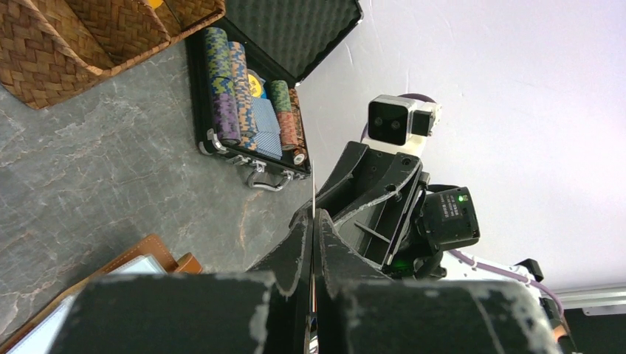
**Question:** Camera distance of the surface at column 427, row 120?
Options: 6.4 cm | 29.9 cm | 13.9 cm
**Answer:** 29.9 cm

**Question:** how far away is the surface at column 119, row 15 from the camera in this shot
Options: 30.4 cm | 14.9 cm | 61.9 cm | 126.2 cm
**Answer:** 30.4 cm

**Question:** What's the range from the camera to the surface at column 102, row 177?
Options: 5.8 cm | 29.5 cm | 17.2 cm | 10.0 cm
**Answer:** 29.5 cm

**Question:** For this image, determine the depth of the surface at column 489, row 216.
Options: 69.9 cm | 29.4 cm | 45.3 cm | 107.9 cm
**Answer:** 69.9 cm

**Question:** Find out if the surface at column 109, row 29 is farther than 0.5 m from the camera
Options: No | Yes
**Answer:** No

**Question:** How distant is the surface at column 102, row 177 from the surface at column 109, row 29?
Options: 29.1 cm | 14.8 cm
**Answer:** 14.8 cm

